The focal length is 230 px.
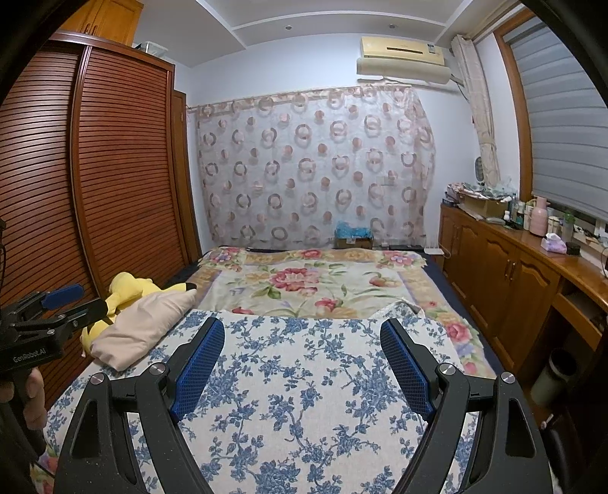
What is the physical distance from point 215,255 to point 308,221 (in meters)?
0.951

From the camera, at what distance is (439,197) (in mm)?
1852

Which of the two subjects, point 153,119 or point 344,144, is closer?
point 153,119

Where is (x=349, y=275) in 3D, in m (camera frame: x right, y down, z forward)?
(0.238, 0.087, 1.226)

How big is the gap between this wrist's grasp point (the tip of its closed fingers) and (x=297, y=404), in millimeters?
211

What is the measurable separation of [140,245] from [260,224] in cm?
128.0

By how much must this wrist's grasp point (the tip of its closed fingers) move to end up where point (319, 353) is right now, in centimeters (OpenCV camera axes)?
(2.4, 11.6, 23.2)

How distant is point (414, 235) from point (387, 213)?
12.98 inches

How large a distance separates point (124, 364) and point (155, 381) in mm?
391

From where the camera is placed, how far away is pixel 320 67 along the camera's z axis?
1590 mm

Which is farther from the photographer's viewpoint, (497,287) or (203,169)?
(203,169)

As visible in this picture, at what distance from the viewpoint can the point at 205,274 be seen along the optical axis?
1202mm

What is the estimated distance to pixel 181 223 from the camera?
51.40 inches

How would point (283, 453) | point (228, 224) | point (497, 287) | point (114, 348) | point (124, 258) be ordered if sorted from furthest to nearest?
point (228, 224), point (497, 287), point (124, 258), point (114, 348), point (283, 453)

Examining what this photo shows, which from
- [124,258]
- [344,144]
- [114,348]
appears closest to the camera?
[114,348]

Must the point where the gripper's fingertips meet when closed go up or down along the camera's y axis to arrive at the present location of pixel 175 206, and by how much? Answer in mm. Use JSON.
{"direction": "up", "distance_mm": 347}

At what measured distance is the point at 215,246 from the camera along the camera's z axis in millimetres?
2287

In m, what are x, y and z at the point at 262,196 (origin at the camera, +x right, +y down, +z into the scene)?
(-0.376, -0.566, 2.070)

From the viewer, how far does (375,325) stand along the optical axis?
0.418 metres

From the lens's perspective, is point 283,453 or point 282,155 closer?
point 283,453

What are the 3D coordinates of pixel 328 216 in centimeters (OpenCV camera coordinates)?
(22.5, -37.7, 207.6)

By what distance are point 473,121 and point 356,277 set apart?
75.61 inches

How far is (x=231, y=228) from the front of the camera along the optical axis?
2.201 metres

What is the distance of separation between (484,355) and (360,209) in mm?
1641

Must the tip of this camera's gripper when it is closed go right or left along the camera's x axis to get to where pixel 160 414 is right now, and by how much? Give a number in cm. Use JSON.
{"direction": "left", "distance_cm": 4.6}

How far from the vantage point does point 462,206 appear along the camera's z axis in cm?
151.9

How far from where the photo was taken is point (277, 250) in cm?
156.8
